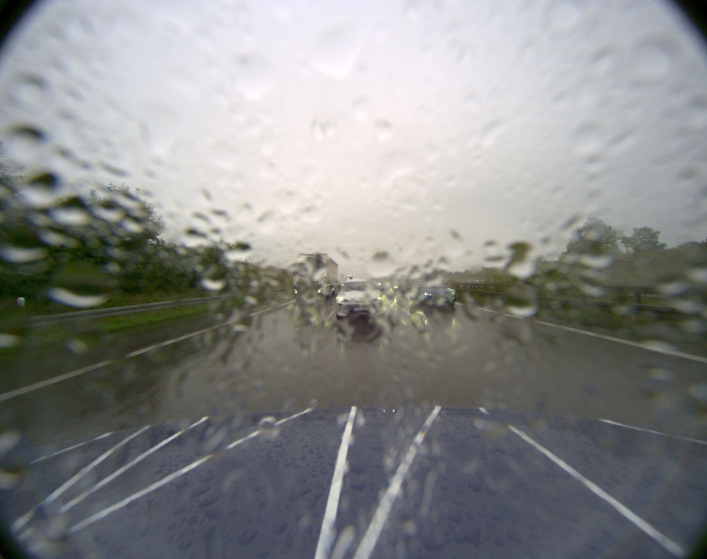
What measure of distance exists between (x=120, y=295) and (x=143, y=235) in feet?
12.3

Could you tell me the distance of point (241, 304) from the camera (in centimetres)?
1869

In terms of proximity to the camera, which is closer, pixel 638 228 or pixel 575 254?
pixel 575 254

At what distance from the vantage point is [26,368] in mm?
6683

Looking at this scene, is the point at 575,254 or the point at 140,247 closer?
the point at 140,247

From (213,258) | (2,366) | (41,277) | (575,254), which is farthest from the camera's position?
(575,254)

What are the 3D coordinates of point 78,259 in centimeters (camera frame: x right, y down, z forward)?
(-1266, -106, 1135)

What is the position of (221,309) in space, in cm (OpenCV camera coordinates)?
(-855, 174, 1594)

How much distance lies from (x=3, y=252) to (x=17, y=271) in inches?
28.6

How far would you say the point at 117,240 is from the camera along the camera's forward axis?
1377 centimetres

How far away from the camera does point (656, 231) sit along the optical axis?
2060 inches

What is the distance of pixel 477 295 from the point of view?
49.3 ft

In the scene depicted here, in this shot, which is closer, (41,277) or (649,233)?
(41,277)

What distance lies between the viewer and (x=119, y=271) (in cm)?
1363

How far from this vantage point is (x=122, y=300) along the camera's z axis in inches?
527

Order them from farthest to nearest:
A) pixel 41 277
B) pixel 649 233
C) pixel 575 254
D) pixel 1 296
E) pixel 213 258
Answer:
pixel 649 233 → pixel 575 254 → pixel 213 258 → pixel 41 277 → pixel 1 296

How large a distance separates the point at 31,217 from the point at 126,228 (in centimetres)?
383

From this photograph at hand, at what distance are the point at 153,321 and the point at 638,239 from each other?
278 feet

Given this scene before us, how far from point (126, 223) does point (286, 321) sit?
11821mm

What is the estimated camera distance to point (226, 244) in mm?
27068

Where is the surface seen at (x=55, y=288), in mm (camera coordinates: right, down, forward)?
(-13703, 278, 11358)

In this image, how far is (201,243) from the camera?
2446 centimetres

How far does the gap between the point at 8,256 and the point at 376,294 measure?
1374 centimetres
